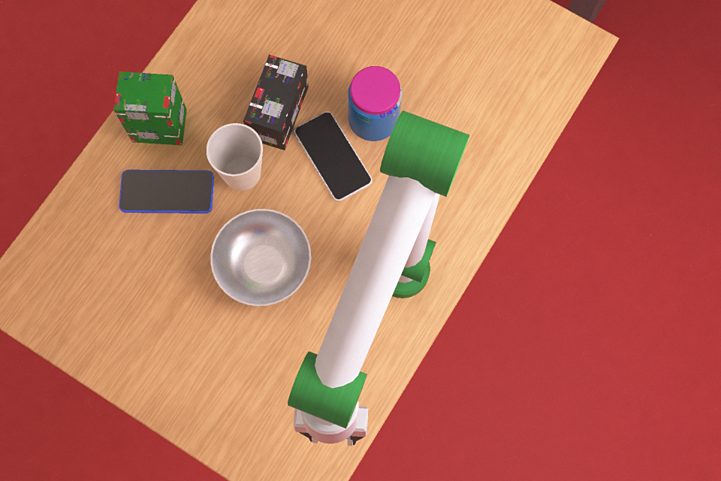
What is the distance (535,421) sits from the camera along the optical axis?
2375 mm

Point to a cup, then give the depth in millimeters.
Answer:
(236, 155), 1574 millimeters

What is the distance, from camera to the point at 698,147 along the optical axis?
2.583 m

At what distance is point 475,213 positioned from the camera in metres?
1.565

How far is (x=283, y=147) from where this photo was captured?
5.180 feet

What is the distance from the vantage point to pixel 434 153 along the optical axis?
917 mm

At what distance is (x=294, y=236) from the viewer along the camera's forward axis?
152.6 centimetres

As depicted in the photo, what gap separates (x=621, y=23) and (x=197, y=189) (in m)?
1.599

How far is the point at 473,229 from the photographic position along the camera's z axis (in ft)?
5.109

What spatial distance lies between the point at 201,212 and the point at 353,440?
1.612 feet

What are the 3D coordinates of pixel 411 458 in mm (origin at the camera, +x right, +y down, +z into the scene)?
(127, 540, 2346)

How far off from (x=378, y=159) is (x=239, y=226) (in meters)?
0.260

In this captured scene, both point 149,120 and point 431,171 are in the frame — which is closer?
point 431,171

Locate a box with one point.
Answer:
[277, 101]

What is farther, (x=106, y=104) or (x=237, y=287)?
(x=106, y=104)

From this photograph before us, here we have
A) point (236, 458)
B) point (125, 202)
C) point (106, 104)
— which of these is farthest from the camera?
point (106, 104)

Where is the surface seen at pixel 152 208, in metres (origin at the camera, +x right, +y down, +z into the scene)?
(-0.341, -0.052, 1.551)

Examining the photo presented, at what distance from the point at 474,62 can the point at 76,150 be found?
1.331m

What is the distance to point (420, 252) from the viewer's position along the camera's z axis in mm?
1322
